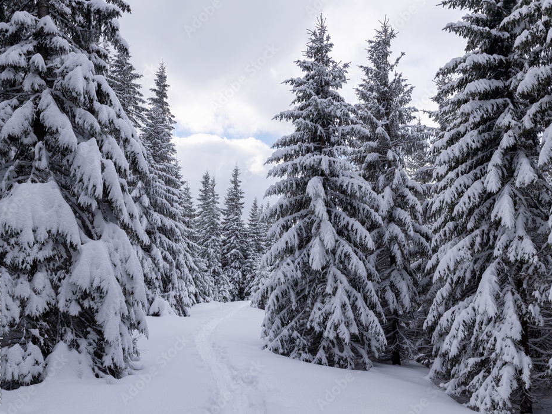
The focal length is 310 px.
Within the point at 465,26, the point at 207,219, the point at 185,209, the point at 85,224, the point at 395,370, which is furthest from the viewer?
the point at 207,219

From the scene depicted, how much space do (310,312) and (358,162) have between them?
759cm

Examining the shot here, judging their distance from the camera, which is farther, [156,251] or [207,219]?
[207,219]

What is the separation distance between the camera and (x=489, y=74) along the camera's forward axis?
9.50m

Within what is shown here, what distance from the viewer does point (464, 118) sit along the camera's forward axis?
9043 millimetres

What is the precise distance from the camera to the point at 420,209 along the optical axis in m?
12.8

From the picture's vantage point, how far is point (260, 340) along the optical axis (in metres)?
14.3

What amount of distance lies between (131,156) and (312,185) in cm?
574

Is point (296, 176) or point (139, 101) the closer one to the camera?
point (296, 176)

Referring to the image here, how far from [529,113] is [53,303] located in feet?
37.8

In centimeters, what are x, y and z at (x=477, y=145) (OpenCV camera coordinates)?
(581, -177, 881)

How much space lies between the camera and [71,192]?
7.26 m

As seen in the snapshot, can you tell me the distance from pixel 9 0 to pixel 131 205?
20.0ft

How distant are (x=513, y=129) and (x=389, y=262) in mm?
7570

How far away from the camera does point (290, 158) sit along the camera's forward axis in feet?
40.5

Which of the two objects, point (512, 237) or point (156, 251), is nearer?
point (512, 237)

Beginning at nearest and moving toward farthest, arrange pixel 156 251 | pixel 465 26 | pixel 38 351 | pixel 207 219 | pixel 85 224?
pixel 38 351 → pixel 85 224 → pixel 465 26 → pixel 156 251 → pixel 207 219

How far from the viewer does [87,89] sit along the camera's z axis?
7.05 meters

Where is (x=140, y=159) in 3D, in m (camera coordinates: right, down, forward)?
(-3.59, -1.27, 8.20)

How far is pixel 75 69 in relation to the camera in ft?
22.3

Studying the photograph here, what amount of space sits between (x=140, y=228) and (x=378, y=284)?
31.3ft

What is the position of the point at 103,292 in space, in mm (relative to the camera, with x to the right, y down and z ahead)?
(-3527, 1740, 6318)

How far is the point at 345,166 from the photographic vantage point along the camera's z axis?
36.7 ft
